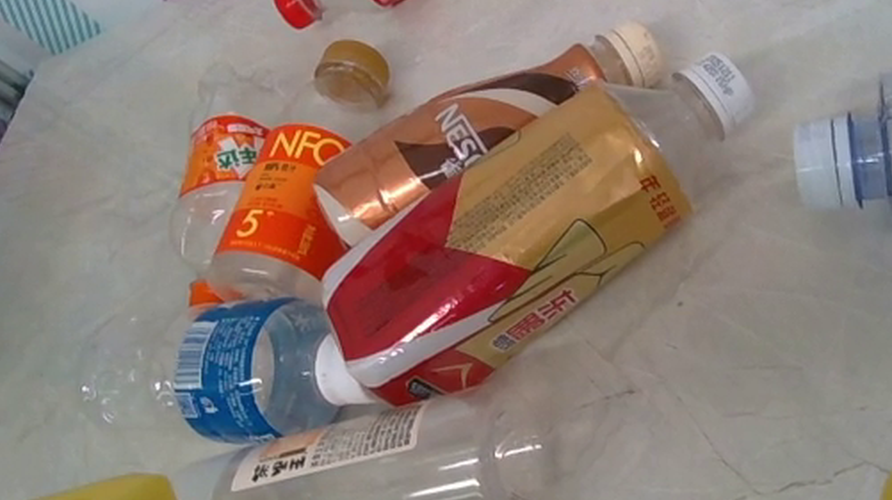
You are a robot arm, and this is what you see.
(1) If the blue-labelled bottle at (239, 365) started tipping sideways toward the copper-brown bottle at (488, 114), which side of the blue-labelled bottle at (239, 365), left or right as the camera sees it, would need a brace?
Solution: right
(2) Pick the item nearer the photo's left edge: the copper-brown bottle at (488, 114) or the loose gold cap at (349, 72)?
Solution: the loose gold cap
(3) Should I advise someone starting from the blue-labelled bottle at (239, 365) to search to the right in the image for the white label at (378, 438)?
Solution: yes
